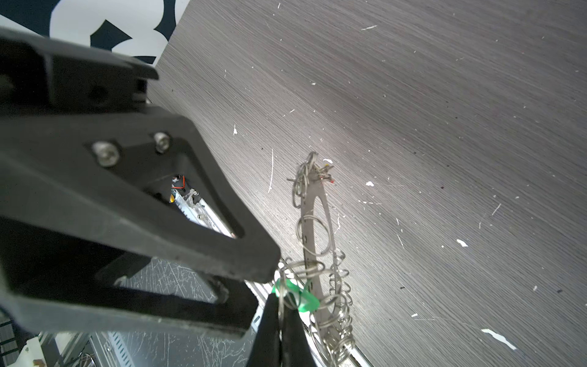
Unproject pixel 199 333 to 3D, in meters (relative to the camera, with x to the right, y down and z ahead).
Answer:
(-0.031, 0.052, 0.077)

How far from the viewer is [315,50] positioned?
1.226 ft

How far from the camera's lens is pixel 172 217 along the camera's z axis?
6.7cm

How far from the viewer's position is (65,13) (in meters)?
0.430

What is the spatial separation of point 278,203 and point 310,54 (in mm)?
264

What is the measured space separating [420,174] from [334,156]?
0.128 metres

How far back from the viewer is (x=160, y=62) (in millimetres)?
534

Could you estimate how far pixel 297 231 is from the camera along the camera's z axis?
1.181ft

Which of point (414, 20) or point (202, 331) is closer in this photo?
point (202, 331)

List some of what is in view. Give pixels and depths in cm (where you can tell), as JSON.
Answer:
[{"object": "keyring", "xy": [309, 211]}, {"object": "dark wood-grain table", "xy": [477, 281], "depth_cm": 26.9}, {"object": "green tag", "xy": [306, 300], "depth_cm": 9.4}]

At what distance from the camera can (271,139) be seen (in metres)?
0.398

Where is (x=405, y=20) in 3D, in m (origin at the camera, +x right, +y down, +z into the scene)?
(0.194, -0.241, 0.319)

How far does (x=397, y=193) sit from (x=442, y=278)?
0.121m

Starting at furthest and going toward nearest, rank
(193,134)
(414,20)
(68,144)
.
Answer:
(414,20) → (193,134) → (68,144)

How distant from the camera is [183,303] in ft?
0.265

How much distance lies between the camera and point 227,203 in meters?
0.083

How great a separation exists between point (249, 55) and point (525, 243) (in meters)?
0.517

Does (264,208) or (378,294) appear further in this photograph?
(264,208)
